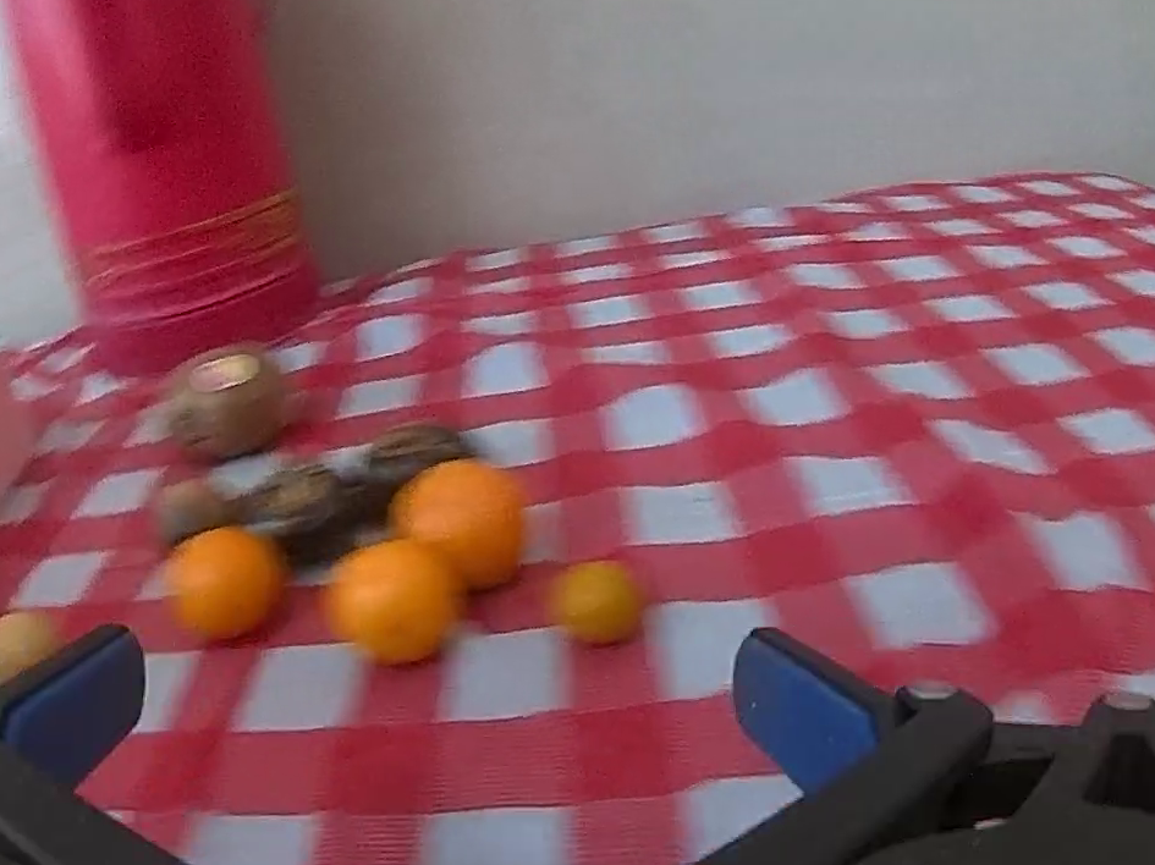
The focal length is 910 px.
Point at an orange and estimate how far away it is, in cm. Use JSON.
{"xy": [461, 508], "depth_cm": 24.7}
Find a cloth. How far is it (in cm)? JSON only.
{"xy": [1038, 442], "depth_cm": 25.7}
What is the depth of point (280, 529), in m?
0.28
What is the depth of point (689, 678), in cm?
20.8
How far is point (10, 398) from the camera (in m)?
0.40
